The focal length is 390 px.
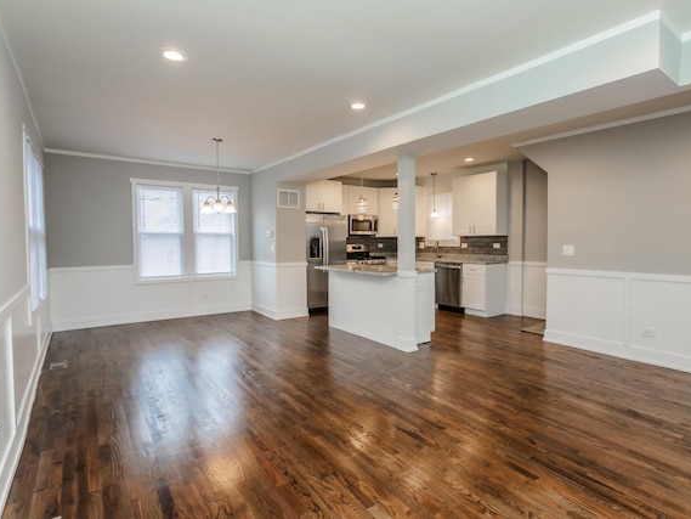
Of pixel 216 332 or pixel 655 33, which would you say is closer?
pixel 655 33

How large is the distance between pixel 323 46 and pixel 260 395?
2.74 meters

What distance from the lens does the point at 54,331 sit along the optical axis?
5736mm

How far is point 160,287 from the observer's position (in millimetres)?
6564

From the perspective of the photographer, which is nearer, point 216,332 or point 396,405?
point 396,405

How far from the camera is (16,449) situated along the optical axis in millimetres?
2436

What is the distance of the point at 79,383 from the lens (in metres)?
3.73

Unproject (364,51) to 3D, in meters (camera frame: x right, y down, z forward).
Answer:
(0.14, -1.43, 2.70)

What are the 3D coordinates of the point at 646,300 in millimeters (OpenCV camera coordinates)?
(3208, 440, 4118)

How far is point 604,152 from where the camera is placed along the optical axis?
443 centimetres

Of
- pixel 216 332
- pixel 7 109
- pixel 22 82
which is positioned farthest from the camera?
pixel 216 332

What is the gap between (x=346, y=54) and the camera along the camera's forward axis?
274cm

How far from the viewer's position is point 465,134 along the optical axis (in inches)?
142

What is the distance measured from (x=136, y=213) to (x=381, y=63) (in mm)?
5015

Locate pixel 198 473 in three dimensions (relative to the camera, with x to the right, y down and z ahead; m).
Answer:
(-0.84, 1.23, 2.28)

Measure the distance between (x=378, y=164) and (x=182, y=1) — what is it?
10.5 ft

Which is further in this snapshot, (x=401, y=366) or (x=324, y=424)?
(x=401, y=366)

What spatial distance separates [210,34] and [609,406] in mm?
3940

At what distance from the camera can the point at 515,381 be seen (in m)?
3.60

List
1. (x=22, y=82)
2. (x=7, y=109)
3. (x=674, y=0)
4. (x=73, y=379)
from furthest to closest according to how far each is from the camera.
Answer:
(x=73, y=379) → (x=22, y=82) → (x=7, y=109) → (x=674, y=0)

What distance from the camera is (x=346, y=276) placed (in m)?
5.69

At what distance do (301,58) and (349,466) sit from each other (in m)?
2.71

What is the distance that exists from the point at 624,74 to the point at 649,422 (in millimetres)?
2393
